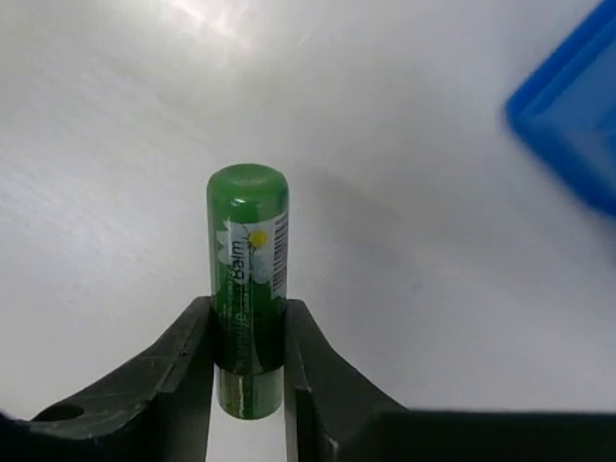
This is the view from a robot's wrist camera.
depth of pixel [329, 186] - 22.3 centimeters
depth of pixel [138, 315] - 23.4 centimeters
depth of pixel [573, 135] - 16.7 centimeters
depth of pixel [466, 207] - 22.9 centimeters
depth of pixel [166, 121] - 21.2 centimeters
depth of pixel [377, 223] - 22.8 centimeters
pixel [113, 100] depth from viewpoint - 20.9 centimeters
